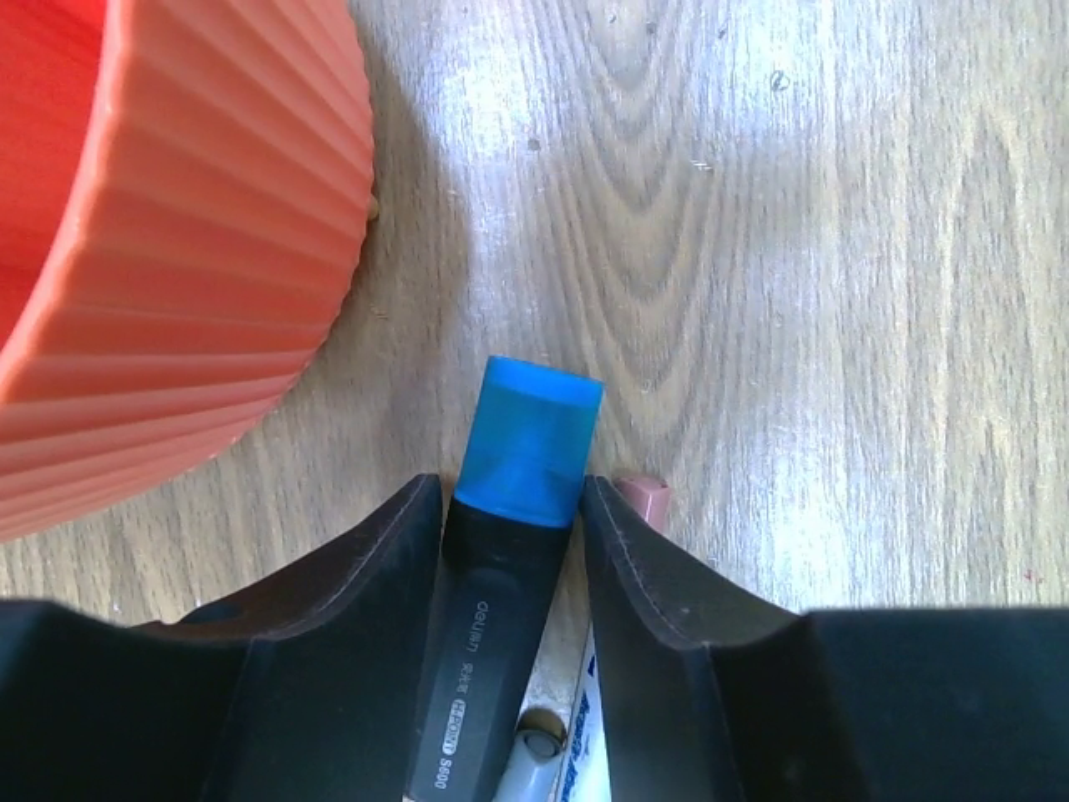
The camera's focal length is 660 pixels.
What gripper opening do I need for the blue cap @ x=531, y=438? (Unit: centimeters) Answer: Probably around 2.6 cm.
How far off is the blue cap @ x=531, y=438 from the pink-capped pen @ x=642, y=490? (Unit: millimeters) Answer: Straight line: 29 mm.
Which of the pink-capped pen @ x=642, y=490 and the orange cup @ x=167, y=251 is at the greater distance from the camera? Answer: The pink-capped pen is more distant.
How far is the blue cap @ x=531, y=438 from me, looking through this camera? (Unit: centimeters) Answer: It's 13.8 cm away.
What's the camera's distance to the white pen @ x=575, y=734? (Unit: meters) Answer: 0.155 m from the camera.
